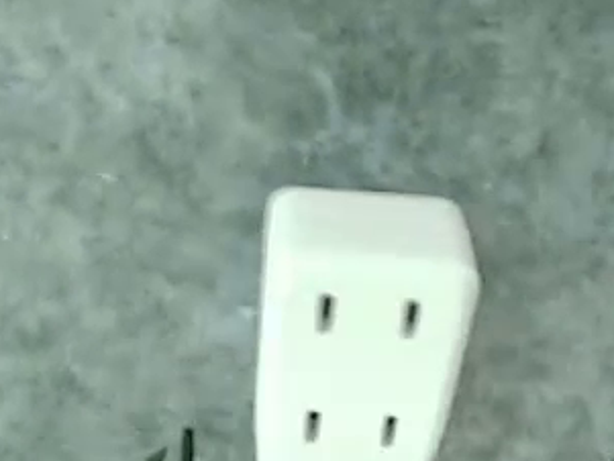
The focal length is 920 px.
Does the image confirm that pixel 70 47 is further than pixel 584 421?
No

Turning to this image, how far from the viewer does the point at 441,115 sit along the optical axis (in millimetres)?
146

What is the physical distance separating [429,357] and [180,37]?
0.06 m

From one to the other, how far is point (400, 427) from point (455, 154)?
0.145 ft

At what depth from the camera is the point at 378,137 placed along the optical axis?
14.7 cm

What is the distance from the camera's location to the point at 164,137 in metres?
0.14

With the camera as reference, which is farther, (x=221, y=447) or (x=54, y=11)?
(x=221, y=447)

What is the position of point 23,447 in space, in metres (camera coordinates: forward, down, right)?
(0.163, 0.039, -0.051)

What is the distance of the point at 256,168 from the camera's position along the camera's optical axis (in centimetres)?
14.8

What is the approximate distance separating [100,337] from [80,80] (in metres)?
0.04

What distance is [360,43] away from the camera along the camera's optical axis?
14.2 centimetres

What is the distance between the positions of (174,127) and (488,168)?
0.05 m

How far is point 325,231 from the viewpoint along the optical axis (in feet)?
0.43

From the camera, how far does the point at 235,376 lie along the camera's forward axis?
16.0cm

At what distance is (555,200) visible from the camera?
152 millimetres

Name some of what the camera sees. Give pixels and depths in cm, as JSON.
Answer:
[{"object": "white outlet socket", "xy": [362, 345], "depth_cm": 13.3}]

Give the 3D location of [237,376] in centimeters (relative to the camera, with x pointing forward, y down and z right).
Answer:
(16.0, 2.6, -1.2)
